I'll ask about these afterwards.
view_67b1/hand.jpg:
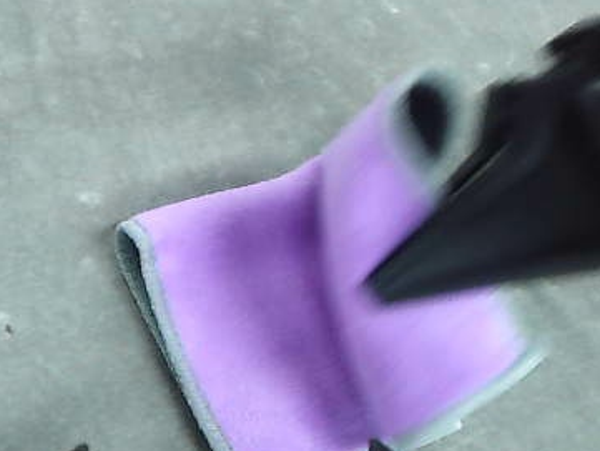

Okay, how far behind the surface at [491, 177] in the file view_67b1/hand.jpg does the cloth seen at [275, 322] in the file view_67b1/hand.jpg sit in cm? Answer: 8.1cm
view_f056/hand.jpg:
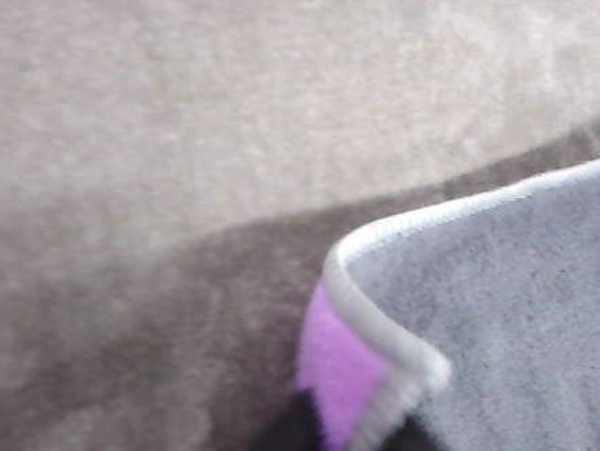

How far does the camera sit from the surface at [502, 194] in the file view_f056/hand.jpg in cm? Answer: 17.4cm
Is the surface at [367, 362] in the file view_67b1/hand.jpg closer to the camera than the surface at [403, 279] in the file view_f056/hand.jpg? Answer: no
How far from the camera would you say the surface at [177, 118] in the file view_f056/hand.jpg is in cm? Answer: 13.3cm
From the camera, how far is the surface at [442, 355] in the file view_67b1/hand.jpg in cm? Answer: 24.1cm
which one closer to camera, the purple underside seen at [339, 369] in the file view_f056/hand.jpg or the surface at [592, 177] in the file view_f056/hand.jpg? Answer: the purple underside seen at [339, 369] in the file view_f056/hand.jpg
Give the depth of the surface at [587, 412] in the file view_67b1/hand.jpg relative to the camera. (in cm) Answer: 36.0cm
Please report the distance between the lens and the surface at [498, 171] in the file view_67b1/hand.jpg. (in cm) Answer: 22.6cm
